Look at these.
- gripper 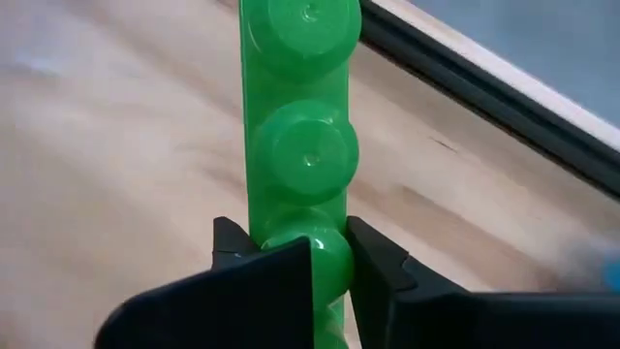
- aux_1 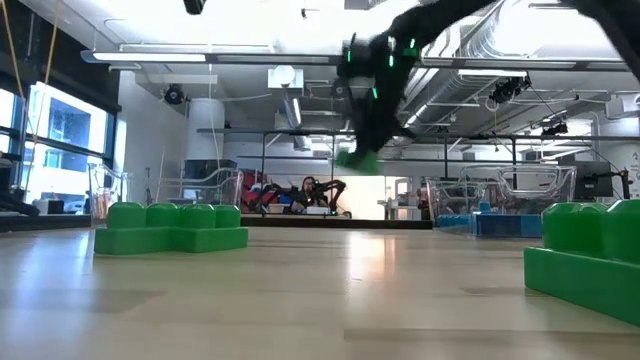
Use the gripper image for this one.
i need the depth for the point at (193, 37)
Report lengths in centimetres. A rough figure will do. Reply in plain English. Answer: Looks like 22 cm.
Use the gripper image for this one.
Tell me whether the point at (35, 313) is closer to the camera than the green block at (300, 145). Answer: nope
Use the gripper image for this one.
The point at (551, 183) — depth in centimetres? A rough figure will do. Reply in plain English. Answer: The depth is 21 cm.
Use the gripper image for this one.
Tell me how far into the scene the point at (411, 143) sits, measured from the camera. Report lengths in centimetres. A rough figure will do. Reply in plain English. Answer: Around 21 cm.
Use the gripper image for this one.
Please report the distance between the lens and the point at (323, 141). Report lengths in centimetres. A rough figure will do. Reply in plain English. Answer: Estimated at 8 cm.
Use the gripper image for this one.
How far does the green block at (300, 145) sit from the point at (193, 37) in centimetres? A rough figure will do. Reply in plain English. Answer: roughly 19 cm
